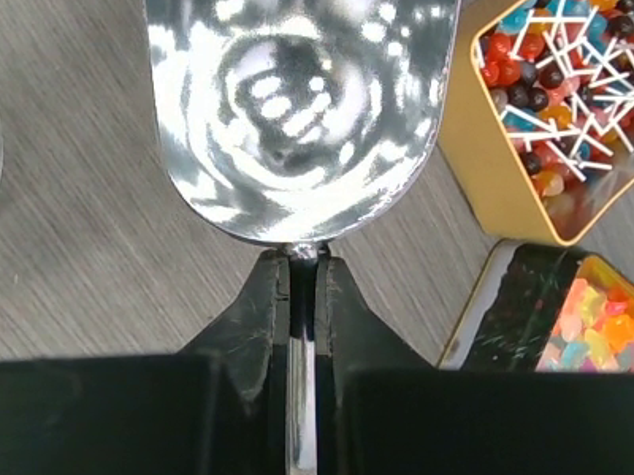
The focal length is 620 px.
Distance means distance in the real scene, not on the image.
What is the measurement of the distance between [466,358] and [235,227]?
0.712 ft

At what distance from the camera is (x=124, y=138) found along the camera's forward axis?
24.1cm

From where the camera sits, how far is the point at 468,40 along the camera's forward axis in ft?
0.849

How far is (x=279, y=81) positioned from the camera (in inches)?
4.91

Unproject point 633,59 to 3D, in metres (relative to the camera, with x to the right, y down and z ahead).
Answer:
(0.179, -0.101, 0.342)

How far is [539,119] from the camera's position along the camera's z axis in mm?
324

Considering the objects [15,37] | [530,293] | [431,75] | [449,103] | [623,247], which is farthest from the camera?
[623,247]

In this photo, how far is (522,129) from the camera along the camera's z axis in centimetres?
32.4

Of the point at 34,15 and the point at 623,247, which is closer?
the point at 34,15

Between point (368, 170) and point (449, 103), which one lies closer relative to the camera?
point (368, 170)

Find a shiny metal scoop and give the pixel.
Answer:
(294, 21)

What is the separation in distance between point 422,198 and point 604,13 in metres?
0.158

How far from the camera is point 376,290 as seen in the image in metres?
0.305

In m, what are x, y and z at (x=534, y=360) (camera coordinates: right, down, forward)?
(0.099, 0.056, 0.285)

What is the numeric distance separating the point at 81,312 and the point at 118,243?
0.030 m

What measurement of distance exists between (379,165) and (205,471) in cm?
10.1

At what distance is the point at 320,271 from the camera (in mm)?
127

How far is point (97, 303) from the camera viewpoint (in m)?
0.243
